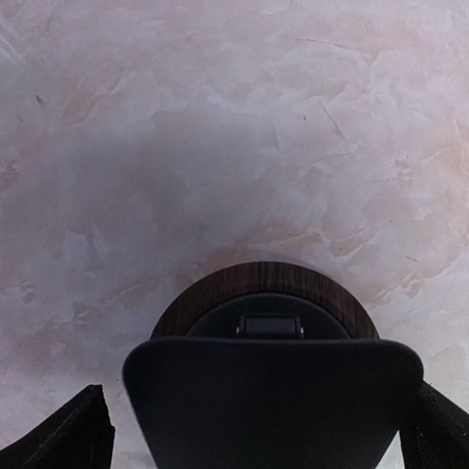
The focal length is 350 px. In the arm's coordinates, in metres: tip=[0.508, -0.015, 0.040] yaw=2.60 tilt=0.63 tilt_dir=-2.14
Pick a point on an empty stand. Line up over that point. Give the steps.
Empty stand: pixel (269, 401)
Spot straight below the gripper: (254, 405)
Error right in the image ≈ 0.003 m
Error up in the image ≈ 0.010 m
Image right, in the arm's axes = (cos(yaw), sin(yaw)) = (cos(2.60), sin(2.60)) = (-0.857, 0.516)
Image up, in the arm's axes = (-sin(yaw), cos(yaw)) = (-0.516, -0.857)
Move = error right × image right + error up × image up = 0.003 × (-0.857, 0.516) + 0.010 × (-0.516, -0.857) = (-0.008, -0.007) m
New position = tip + move = (0.508, -0.015) + (-0.008, -0.007) = (0.500, -0.022) m
Length of the move = √((-0.008)² + (-0.007)²) = 0.011 m
Lined up already (within 0.02 m)? 0.011 < 0.02, so yes
